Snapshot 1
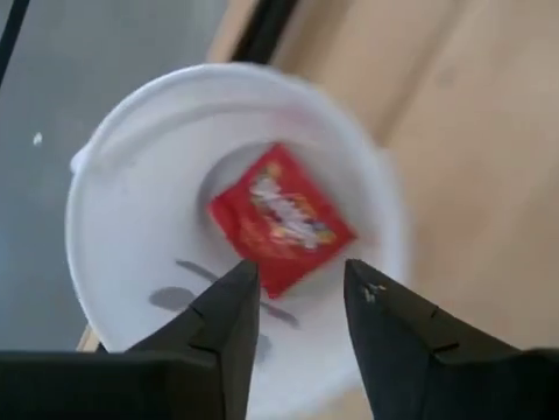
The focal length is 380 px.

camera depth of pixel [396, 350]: 72 mm
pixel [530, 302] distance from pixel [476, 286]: 31 mm
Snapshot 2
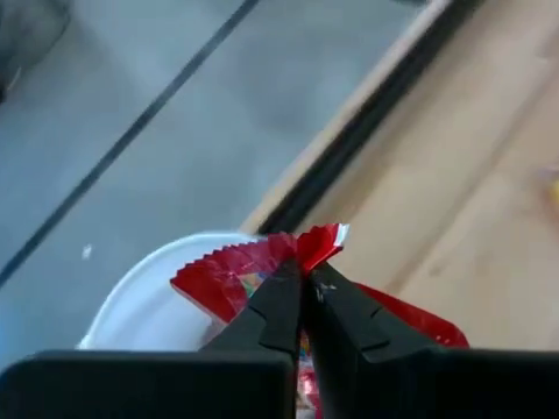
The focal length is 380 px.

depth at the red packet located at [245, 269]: 110 mm
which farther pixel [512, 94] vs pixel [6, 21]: pixel [6, 21]
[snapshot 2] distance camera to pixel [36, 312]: 1506 mm
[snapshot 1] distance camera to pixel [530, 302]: 229 mm
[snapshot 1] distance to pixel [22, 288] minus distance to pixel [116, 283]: 1313 mm
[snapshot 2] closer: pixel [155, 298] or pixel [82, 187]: pixel [155, 298]
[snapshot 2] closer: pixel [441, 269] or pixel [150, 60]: pixel [441, 269]
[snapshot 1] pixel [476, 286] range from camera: 237 mm
